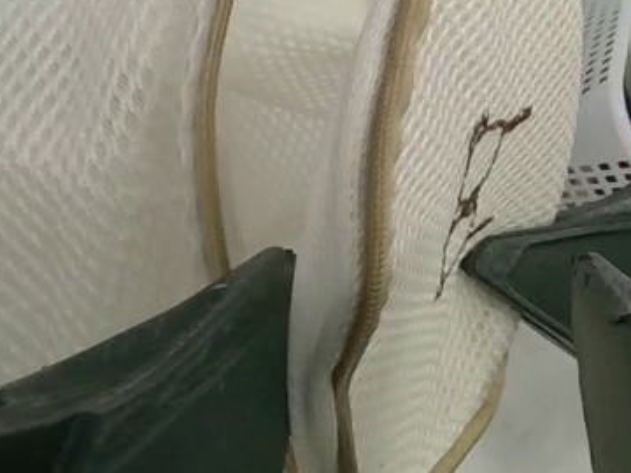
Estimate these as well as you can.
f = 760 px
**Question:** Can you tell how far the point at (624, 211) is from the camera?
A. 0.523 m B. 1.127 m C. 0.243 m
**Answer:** C. 0.243 m

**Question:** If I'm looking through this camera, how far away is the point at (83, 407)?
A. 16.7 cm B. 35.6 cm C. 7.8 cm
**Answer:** C. 7.8 cm

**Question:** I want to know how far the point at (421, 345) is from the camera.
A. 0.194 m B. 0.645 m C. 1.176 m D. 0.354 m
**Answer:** A. 0.194 m

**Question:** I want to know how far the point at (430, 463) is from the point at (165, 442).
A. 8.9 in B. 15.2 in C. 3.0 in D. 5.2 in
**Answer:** D. 5.2 in

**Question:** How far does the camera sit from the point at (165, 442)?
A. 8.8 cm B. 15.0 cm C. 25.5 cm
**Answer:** A. 8.8 cm

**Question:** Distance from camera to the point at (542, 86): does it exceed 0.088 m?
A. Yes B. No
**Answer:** A. Yes

